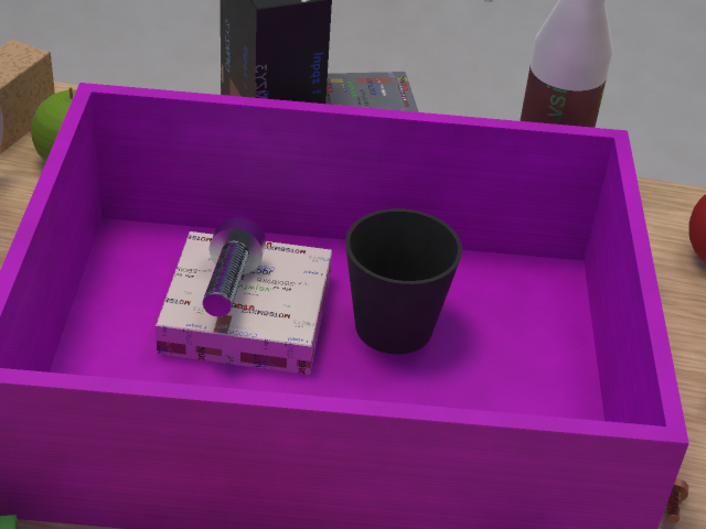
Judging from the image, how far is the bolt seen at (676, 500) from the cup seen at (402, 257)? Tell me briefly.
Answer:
Looks like 0.255 metres.
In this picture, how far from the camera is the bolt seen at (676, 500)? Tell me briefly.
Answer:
The bolt seen at (676, 500) sits about 0.777 metres away.
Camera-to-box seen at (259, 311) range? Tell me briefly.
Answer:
Around 0.853 metres.
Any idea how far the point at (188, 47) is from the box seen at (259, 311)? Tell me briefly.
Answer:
About 1.560 metres apart.
